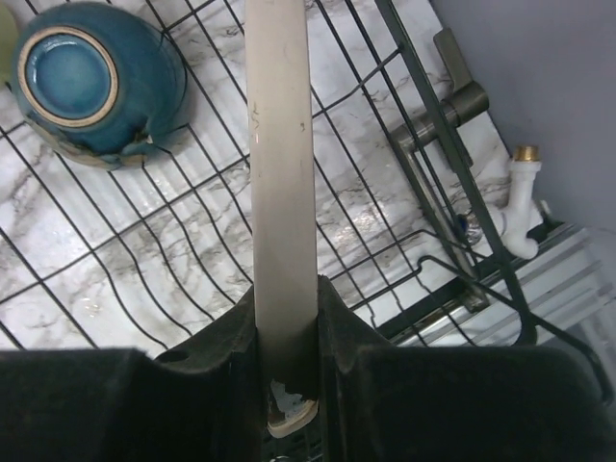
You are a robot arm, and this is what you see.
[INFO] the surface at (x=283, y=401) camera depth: 10.6 cm
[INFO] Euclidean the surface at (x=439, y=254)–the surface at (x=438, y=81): 16.1 cm
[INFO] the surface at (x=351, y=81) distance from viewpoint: 33.4 cm
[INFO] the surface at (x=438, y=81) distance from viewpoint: 33.8 cm
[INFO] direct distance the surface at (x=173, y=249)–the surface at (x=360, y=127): 20.8 cm
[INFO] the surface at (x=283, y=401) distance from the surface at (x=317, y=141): 27.1 cm
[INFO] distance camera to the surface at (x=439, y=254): 37.0 cm
